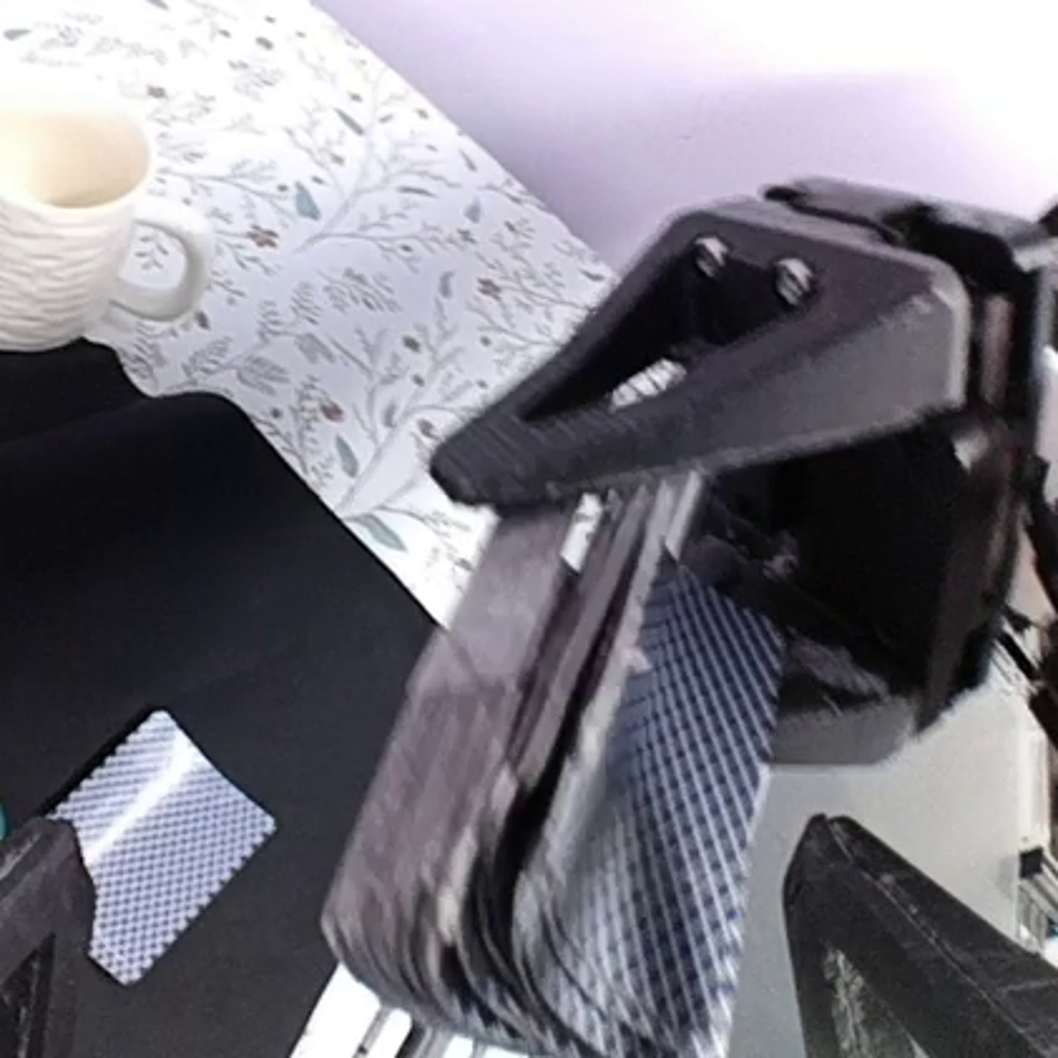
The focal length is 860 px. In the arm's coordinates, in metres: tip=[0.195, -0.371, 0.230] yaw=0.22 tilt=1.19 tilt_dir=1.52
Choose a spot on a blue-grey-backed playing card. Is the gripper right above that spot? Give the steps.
Blue-grey-backed playing card: at (169, 830)
Where the gripper would land: (440, 876)
Gap right in the image ≈ 0.025 m, after correcting for the viewing angle (in raw pixels, the point is left of the landing spot)
Gap up in the image ≈ 0.044 m
Image right, in the arm's axes = (cos(yaw), sin(yaw)) = (cos(0.22), sin(0.22)) = (0.976, 0.218)
Image up, in the arm's axes = (-sin(yaw), cos(yaw)) = (-0.218, 0.976)
Move = gap right × image right + gap up × image up = 0.025 × (0.976, 0.218) + 0.044 × (-0.218, 0.976) = (0.015, 0.048) m
Target = tip + move = (0.195, -0.371) + (0.015, 0.048) = (0.210, -0.323) m
Distance to move = √(0.015² + 0.048²) = 0.050 m
Lined up (within 0.02 m)? 0.050 ≥ 0.02, so no
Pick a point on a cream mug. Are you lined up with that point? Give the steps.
Cream mug: at (69, 172)
Where the gripper would land: (440, 876)
Gap right in the image ≈ -0.088 m
Gap up in the image ≈ 0.284 m
Image right, in the arm's axes = (cos(yaw), sin(yaw)) = (cos(0.22), sin(0.22)) = (0.976, 0.218)
Image up, in the arm's axes = (-sin(yaw), cos(yaw)) = (-0.218, 0.976)
Move = gap right × image right + gap up × image up = -0.088 × (0.976, 0.218) + 0.284 × (-0.218, 0.976) = (-0.148, 0.258) m
Target = tip + move = (0.195, -0.371) + (-0.148, 0.258) = (0.047, -0.113) m
Distance to move = √((-0.148)² + 0.258²) = 0.297 m
Lined up (within 0.02 m)? 0.297 ≥ 0.02, so no
